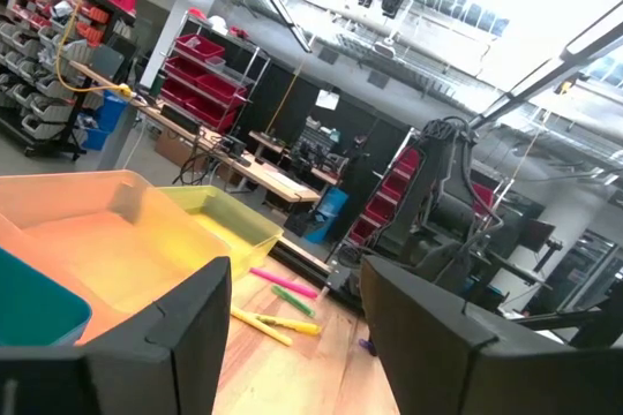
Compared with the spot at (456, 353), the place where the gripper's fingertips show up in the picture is higher.
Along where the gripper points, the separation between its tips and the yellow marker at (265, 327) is 32.1 cm.
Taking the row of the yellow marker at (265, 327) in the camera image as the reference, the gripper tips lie above it.
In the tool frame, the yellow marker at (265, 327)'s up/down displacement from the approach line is 26.4 cm down.
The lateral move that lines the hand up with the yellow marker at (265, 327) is 1.0 cm to the left.
